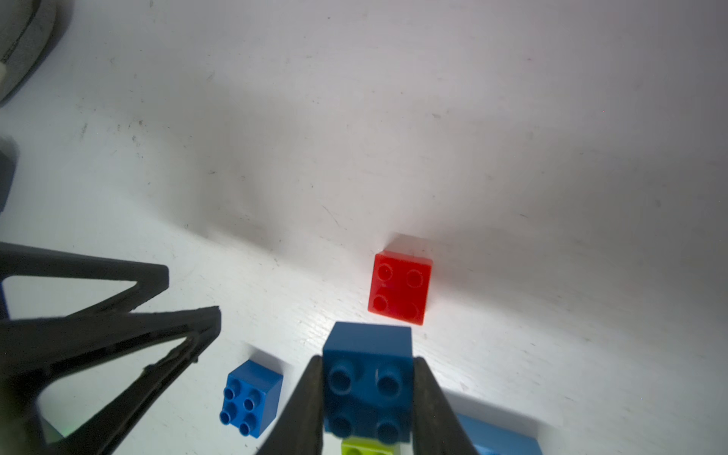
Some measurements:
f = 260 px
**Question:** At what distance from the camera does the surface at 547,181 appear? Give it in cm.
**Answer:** ~13.4 cm

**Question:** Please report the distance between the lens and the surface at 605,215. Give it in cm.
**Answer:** ~12.8 cm

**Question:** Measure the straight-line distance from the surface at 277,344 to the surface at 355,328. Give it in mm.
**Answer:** ~107 mm

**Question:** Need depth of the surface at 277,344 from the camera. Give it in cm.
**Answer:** ~18.1 cm

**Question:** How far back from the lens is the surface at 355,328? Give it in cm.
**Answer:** ~10.1 cm

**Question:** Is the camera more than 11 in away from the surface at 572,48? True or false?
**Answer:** false

